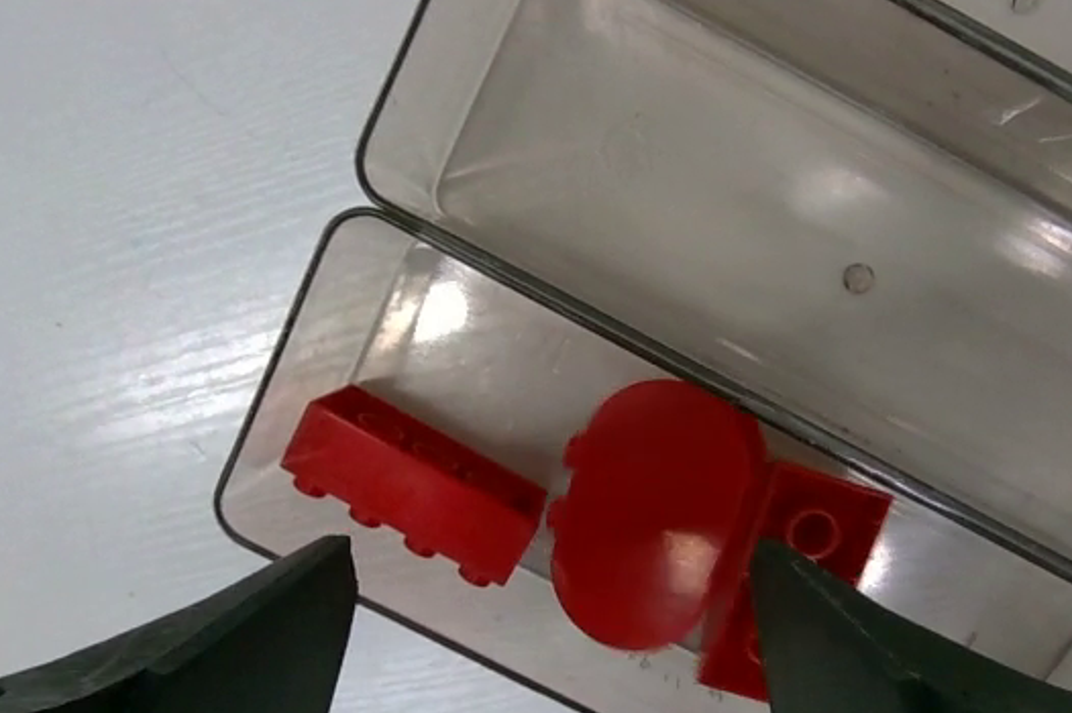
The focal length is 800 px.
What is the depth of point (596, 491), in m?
0.192
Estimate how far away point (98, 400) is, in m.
0.231
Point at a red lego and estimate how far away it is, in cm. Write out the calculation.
Position in the image: (355, 451)
Opposite edges: (300, 423), (525, 547)
Span in the image = sqrt((525 - 300)^2 + (547 - 423)^2) = 257 px
Physical span ≈ 6.3 cm
Depth = focal length * physical span / span in the image = 800 * 6.3 / 257 = 19.6 cm
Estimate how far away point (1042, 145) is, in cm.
20.4
